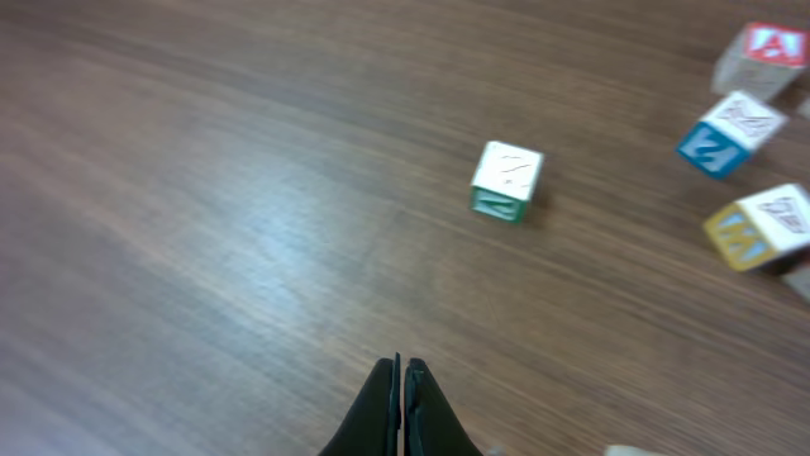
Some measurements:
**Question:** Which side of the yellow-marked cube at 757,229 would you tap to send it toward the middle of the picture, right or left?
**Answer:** right

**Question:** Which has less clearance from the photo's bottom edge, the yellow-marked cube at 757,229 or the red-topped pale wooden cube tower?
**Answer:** the yellow-marked cube

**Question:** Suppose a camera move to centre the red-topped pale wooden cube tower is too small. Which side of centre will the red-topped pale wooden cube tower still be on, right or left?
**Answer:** right

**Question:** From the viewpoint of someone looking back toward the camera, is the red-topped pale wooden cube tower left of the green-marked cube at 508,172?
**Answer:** yes

